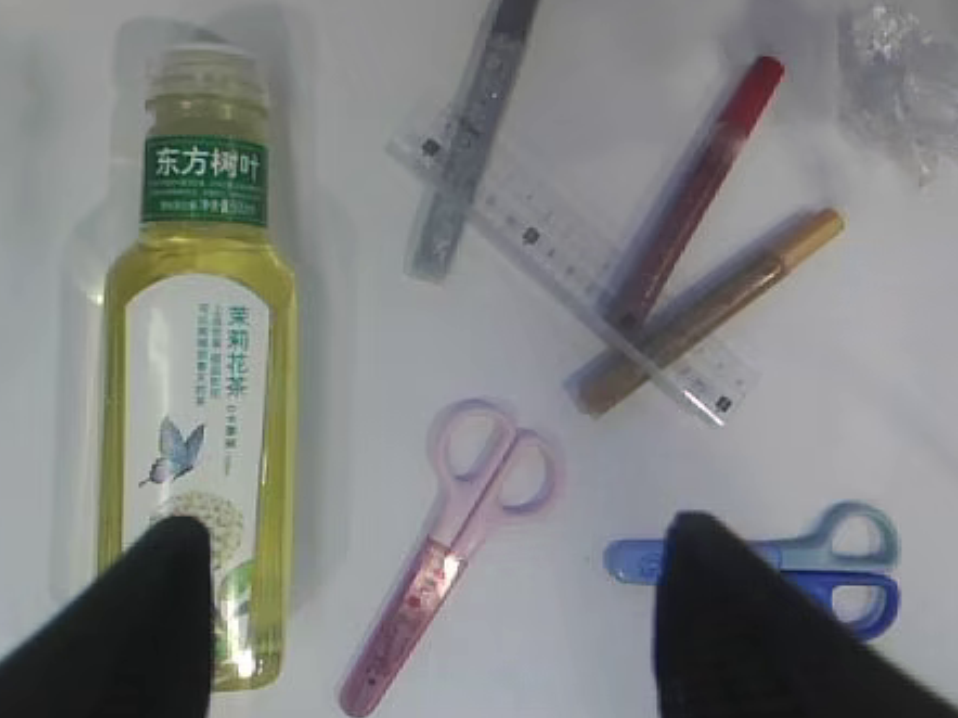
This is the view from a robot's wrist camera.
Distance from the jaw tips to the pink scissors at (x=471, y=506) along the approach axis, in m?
approx. 0.25 metres
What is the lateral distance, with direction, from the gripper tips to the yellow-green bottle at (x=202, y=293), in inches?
left: 3 inches
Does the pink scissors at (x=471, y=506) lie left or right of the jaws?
right
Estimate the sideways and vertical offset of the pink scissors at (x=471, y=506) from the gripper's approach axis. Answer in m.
right: 0.02 metres, down: 0.14 metres
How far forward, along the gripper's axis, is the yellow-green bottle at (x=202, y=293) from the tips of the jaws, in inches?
approx. 8 inches
